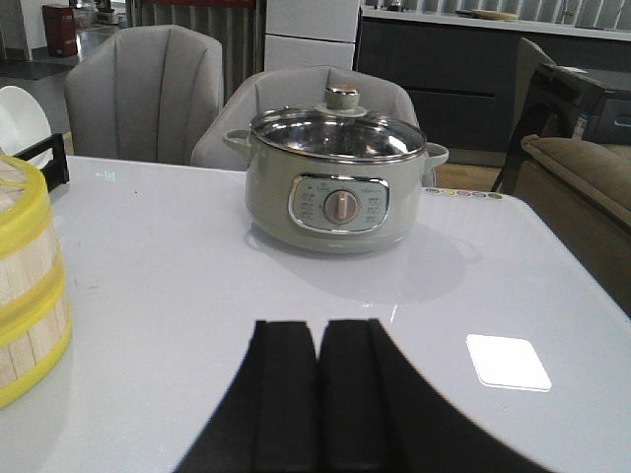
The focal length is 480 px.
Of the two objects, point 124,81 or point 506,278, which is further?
point 124,81

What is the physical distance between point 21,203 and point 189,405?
207 mm

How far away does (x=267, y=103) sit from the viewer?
3.316 ft

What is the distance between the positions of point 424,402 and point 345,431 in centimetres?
1.4

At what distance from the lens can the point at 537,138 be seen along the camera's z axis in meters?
1.646

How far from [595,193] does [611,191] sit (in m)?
0.048

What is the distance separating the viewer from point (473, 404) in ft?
1.382

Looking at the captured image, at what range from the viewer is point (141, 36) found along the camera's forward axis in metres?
1.489

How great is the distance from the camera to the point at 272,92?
1012mm

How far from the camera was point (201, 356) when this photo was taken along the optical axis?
452mm

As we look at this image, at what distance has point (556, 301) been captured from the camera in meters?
0.587

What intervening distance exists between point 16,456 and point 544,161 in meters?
1.572

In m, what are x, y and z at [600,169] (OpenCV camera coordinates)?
(0.783, -0.149, 1.329)

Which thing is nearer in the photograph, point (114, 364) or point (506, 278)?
point (114, 364)

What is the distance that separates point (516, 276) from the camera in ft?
2.069

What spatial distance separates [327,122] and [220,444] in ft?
1.917

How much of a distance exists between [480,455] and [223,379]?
384 millimetres

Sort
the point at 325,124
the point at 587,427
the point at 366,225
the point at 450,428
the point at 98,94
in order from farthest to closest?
the point at 98,94 > the point at 325,124 > the point at 366,225 > the point at 587,427 > the point at 450,428

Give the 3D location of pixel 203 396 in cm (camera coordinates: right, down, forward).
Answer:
(-9.1, 14.3, 40.8)

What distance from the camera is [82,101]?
56.28 inches

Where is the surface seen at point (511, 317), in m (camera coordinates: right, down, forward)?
(0.222, 0.104, 0.546)

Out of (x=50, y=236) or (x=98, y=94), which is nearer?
(x=50, y=236)

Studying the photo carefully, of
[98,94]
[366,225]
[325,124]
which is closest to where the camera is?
[366,225]
